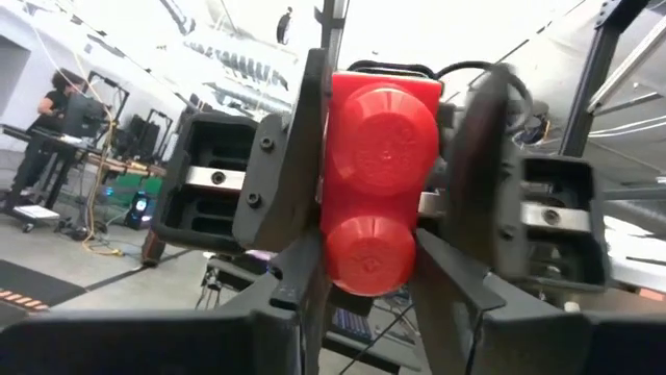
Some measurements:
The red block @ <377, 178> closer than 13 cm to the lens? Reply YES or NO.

YES

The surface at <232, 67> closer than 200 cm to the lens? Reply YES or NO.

NO

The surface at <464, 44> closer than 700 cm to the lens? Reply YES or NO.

YES

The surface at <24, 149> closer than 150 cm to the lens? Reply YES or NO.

NO

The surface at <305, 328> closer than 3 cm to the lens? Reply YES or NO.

NO

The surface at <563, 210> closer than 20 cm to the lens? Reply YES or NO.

YES

